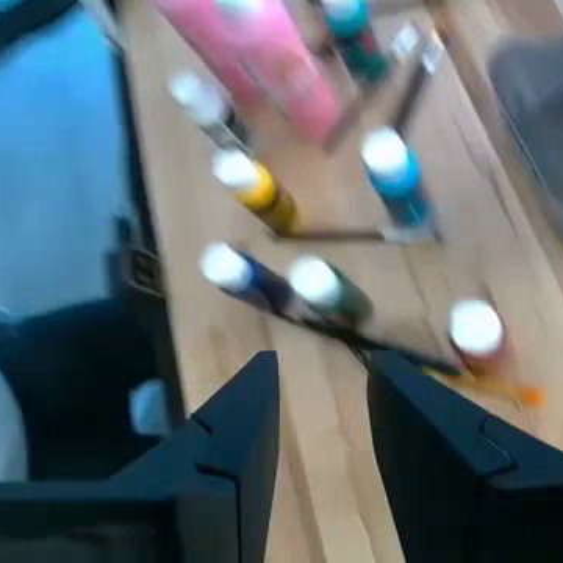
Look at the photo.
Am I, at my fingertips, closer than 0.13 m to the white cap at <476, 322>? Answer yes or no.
no
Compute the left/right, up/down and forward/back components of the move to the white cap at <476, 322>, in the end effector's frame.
0.10 m to the right, 0.06 m down, 0.16 m forward
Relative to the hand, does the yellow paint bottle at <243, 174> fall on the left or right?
left
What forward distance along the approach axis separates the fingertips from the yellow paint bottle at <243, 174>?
0.28 m
